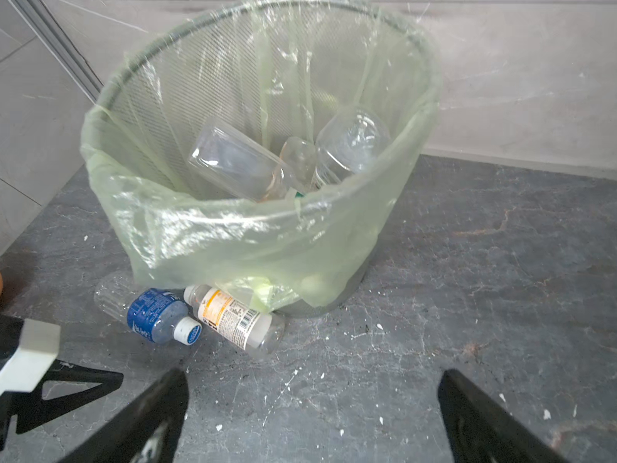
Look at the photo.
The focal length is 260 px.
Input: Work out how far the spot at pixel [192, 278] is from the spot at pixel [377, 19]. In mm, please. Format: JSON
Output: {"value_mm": 253}
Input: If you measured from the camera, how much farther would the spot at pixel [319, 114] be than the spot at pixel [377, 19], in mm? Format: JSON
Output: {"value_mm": 109}
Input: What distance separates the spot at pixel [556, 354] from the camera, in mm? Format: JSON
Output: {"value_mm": 332}
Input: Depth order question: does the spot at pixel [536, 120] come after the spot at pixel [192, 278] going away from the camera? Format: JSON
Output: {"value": true}
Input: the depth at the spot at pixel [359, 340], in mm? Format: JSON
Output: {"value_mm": 366}
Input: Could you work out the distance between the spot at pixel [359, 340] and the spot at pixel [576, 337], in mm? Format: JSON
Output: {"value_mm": 287}
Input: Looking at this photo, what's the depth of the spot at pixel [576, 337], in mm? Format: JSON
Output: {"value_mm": 339}
